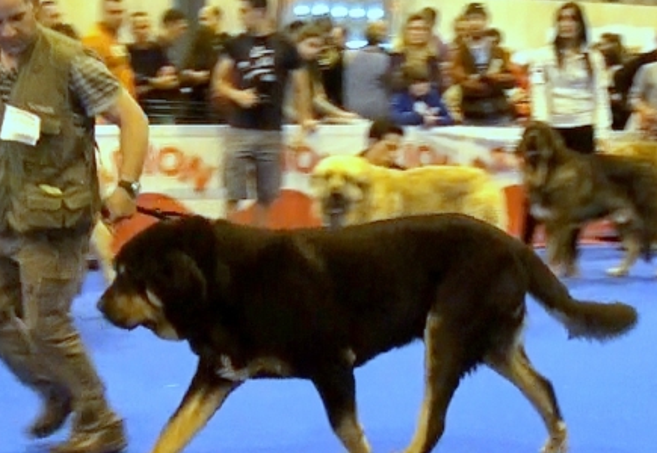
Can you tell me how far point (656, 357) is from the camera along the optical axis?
627cm

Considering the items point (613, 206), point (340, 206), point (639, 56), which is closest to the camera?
point (340, 206)

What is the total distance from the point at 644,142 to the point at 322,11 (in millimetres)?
10313

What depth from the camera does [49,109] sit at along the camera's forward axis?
3.99 m

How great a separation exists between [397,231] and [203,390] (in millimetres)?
857

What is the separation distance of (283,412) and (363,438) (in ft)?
3.12

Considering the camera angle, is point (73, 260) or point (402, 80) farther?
point (402, 80)

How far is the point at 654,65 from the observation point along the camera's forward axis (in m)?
10.5

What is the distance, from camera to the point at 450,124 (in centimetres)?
1018

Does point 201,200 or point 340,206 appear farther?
point 201,200

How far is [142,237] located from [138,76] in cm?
629

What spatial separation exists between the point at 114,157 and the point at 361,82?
2655 millimetres

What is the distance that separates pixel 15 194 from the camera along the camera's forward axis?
4026 mm

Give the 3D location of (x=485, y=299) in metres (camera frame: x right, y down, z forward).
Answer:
(0.53, 0.25, 4.06)

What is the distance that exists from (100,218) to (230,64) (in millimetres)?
3492

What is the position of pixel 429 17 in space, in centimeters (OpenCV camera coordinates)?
(102, -211, 1213)

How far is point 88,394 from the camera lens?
14.1ft

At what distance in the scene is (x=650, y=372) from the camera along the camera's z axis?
5.91 meters

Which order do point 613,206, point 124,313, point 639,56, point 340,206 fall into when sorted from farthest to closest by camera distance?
1. point 639,56
2. point 613,206
3. point 340,206
4. point 124,313

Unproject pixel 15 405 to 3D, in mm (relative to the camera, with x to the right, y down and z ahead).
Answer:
(-1342, 768, 5087)

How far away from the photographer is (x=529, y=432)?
15.8ft

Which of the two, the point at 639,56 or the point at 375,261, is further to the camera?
the point at 639,56

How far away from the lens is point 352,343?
4030 millimetres
